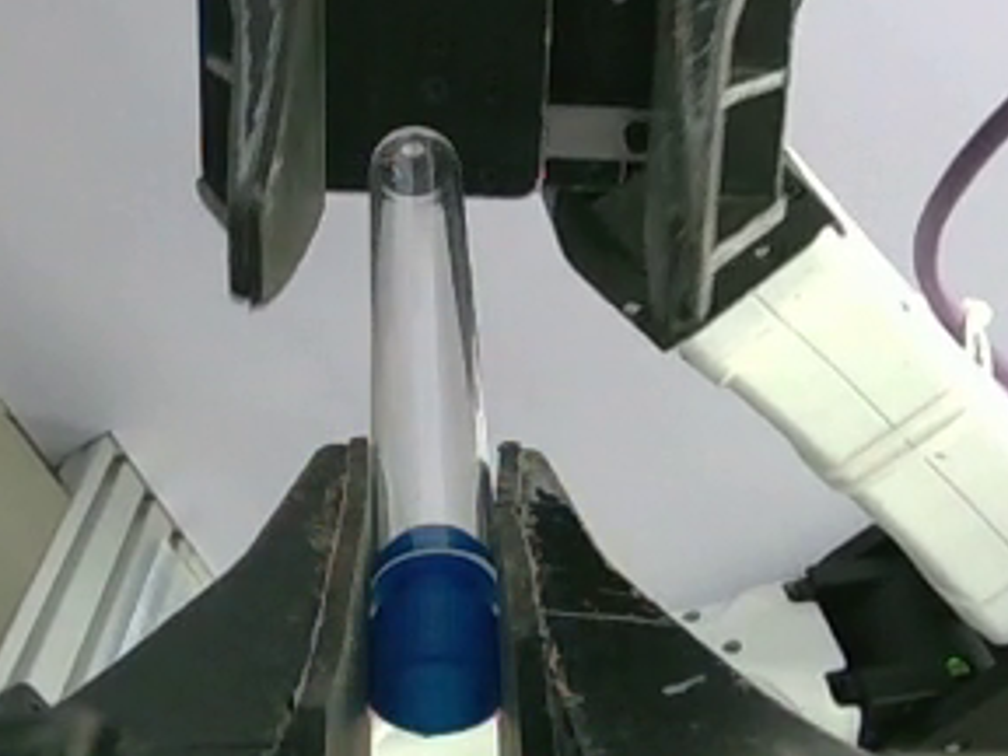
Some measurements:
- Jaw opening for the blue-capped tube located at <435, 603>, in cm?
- 1.2 cm.
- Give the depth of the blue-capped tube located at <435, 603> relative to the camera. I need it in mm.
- 123 mm.
